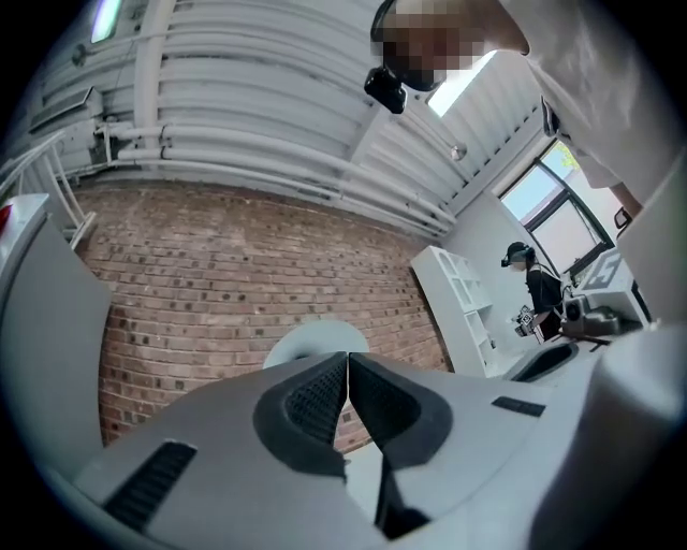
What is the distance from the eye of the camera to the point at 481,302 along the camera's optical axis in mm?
1408

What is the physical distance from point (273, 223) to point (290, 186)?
492mm

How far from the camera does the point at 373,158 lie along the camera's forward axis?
59.58 inches

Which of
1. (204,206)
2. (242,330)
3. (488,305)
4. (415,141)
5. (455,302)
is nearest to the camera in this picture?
(242,330)

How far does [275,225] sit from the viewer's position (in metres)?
1.078

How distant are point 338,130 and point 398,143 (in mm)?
655

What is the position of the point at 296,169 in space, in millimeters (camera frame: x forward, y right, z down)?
(1115, -380, -828)

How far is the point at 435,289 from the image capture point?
127.6 centimetres

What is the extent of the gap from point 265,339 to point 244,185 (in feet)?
4.044

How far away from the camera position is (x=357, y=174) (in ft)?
4.176

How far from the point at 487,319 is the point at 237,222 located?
284.9 cm

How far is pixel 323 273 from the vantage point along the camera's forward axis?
1052 millimetres

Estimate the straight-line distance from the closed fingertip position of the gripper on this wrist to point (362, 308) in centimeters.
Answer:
95.6

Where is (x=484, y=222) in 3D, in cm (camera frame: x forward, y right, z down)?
(184.3, 199.5, -74.0)

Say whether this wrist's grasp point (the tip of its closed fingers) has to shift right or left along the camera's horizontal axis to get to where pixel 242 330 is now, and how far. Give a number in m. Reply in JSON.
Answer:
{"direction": "left", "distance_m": 0.485}

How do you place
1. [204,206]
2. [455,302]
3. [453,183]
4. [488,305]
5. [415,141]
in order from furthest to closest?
[453,183] > [488,305] > [415,141] > [455,302] > [204,206]

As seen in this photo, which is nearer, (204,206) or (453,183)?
(204,206)

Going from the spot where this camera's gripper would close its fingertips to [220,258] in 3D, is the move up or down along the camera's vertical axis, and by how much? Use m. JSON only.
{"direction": "up", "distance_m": 0.143}

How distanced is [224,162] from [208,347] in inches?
47.79

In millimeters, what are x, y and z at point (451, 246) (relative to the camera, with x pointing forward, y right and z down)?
(2319, 1705, -450)

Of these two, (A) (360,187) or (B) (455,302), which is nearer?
(B) (455,302)

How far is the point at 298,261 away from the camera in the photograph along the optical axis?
1.011 m

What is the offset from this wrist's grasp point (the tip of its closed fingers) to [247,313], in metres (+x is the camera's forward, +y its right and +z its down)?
(0.596, -0.482, 0.134)

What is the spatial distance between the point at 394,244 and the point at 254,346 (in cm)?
156.1

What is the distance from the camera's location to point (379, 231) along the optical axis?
170.3 cm

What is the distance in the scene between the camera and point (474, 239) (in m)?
1.977

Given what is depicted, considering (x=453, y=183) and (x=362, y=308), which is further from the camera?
(x=453, y=183)
